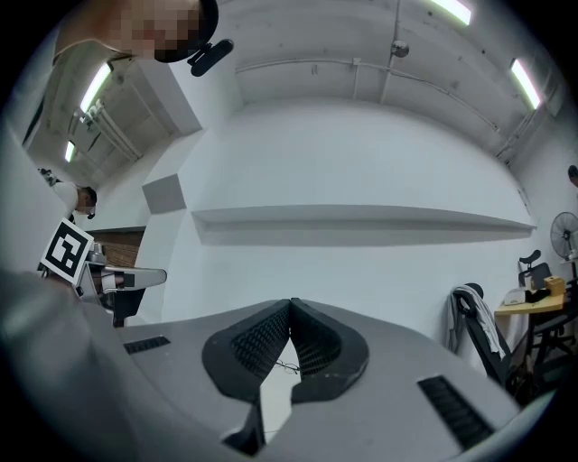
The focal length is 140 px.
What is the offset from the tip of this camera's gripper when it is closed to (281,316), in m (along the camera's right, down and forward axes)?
(0.001, 0.011, -0.015)

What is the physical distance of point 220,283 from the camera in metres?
0.66

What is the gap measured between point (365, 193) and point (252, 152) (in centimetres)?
72.9

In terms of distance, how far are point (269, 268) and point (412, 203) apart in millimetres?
796

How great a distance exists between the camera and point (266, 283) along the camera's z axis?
63.3cm

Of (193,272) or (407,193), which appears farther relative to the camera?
(193,272)

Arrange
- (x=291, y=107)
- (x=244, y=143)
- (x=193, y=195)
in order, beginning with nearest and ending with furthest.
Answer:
1. (x=193, y=195)
2. (x=244, y=143)
3. (x=291, y=107)

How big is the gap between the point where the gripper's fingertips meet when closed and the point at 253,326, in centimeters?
4.4

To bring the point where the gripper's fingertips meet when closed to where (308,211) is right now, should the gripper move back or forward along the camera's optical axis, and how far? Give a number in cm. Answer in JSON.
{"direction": "forward", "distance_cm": 54.3}

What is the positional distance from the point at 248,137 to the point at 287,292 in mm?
1104

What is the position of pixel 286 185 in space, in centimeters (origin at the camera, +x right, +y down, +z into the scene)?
(-1.6, -22.4, 65.6)

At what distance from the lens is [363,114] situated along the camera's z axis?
0.97m

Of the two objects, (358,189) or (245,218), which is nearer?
(358,189)

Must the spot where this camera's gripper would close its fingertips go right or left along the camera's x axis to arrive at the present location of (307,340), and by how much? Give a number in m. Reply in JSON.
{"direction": "right", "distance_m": 0.019}

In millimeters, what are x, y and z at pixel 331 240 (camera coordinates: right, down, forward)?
(215, 51, 681)

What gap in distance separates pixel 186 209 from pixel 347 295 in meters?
0.94

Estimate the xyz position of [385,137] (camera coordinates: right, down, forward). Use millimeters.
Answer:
(714, -699, 782)

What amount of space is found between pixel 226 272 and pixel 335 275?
56.2 centimetres

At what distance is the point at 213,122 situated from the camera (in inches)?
34.91

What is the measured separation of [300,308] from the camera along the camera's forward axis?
90 mm

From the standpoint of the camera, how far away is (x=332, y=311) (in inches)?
3.27

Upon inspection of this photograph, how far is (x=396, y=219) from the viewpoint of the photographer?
66.6 cm

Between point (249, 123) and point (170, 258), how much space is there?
4.137ft

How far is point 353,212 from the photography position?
63.3 centimetres

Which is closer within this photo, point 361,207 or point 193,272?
point 361,207

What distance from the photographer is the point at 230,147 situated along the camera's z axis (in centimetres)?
88.4

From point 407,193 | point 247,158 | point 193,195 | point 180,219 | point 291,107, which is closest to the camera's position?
point 407,193
